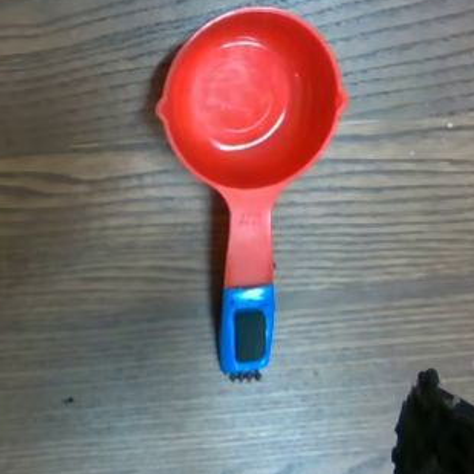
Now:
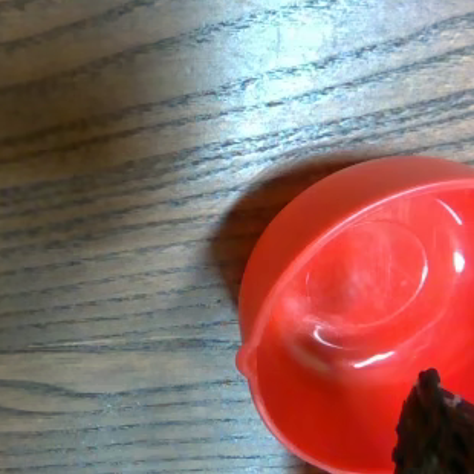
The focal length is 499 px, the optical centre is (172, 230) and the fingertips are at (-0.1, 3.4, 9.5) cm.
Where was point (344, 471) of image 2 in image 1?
[226, 186]
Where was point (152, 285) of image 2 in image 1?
[119, 109]
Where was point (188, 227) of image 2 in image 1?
[139, 72]
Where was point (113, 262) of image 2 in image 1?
[95, 95]
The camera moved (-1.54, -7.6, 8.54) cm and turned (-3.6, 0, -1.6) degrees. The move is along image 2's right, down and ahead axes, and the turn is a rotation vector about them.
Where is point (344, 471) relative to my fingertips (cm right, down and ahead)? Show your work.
Match in image 1: (226, 186)
Lens distortion: small
Without the rotation = (226, 186) rotated by (3.6, 0, 1.6) degrees = (228, 156)
Shift in y = 156 - 471 = -315 px
Pixels from centre = 156 - 230 = -74 px
Depth = (focal length * move down - pixels from centre * move ahead) / shift = (499 * (-7.6) - (-74) * 8.54) / (-315) = (-3792.4 - (-631.96)) / (-315) = -3160.44 / (-315) = 10.0 cm
Right of the camera = (x - centre x) * depth / focal length = (344 - 172) * 10.0 / 499 = 3.4 cm
Down from the camera = (y - centre y) * depth / focal length = (471 - 230) * 10.0 / 499 = 4.8 cm
Offset = (right, down, depth) - fingertips = (3.4, 4.8, 10.0) - (-0.1, 3.4, 9.5) = (3.5, 1.4, 0.5) cm
Would closing now pinch that exact spot? maybe
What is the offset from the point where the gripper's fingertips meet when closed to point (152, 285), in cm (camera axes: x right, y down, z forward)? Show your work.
Match in image 1: (119, 109)
Lens distortion: small
Without the rotation = (119, 109) rotated by (3.6, 0, 1.6) degrees = (122, 74)
Shift in y = 74 - 285 = -211 px
Pixels from centre = 74 - 230 = -156 px
Depth = (focal length * move down - pixels from centre * move ahead) / shift = (499 * (-7.6) - (-156) * 8.54) / (-211) = (-3792.4 - (-1332.24)) / (-211) = -2460.16 / (-211) = 11.7 cm
Right of the camera = (x - centre x) * depth / focal length = (152 - 172) * 11.7 / 499 = -0.5 cm
Down from the camera = (y - centre y) * depth / focal length = (285 - 230) * 11.7 / 499 = 1.3 cm
Offset = (right, down, depth) - fingertips = (-0.5, 1.3, 11.7) - (-0.1, 3.4, 9.5) = (-0.4, -2.1, 2.2) cm
Would closing now pinch that exact spot? no
